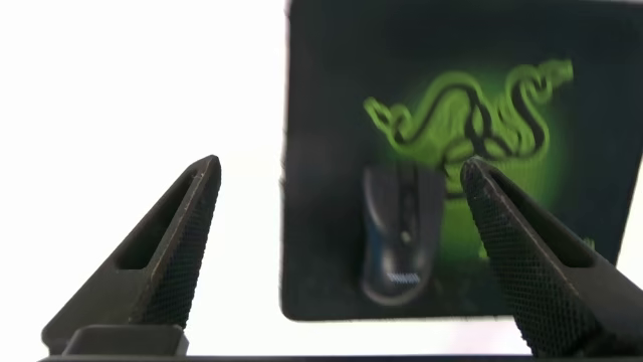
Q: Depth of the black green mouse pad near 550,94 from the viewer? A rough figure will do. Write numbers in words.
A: seventeen centimetres
